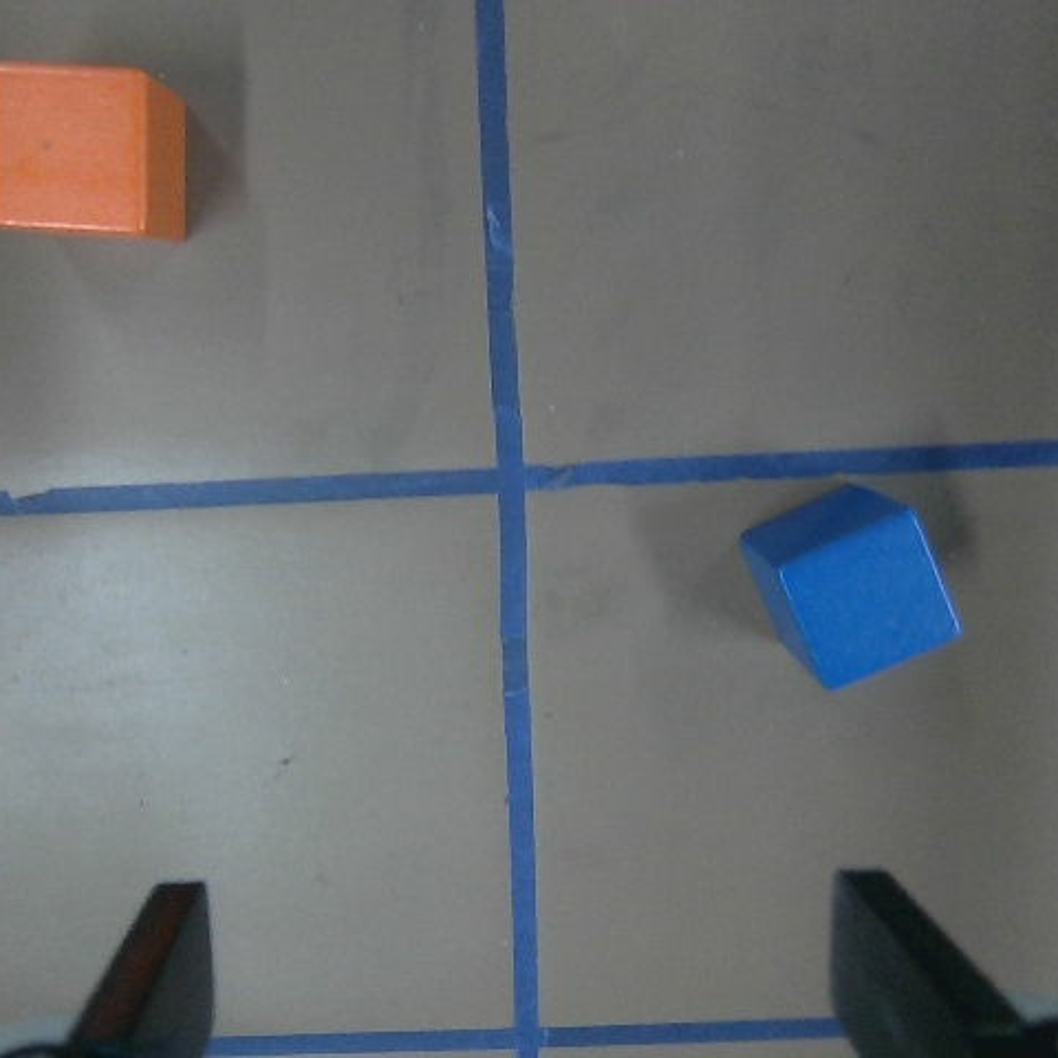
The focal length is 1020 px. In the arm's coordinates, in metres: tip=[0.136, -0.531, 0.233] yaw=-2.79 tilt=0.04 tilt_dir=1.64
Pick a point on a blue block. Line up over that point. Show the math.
Blue block: at (843, 567)
Going straight down, the gripper lands at: (482, 593)
Error right in the picture ~ 0.117 m
Error up in the picture ~ 0.019 m
Picture right, in the arm's axes = (cos(yaw), sin(yaw)) = (cos(-2.79), sin(-2.79)) = (-0.939, -0.344)
Picture up, in the arm's axes = (-sin(yaw), cos(yaw)) = (0.344, -0.939)
Move = error right * picture right + error up * picture up = 0.117 * (-0.939, -0.344) + 0.019 * (0.344, -0.939) = (-0.103, -0.058) m
New position = tip + move = (0.136, -0.531) + (-0.103, -0.058) = (0.033, -0.589) m
Distance to move = sqrt((-0.103)**2 + (-0.058)**2) = 0.118 m
Already lined up (within 0.02 m)? 0.118 >= 0.02, so no
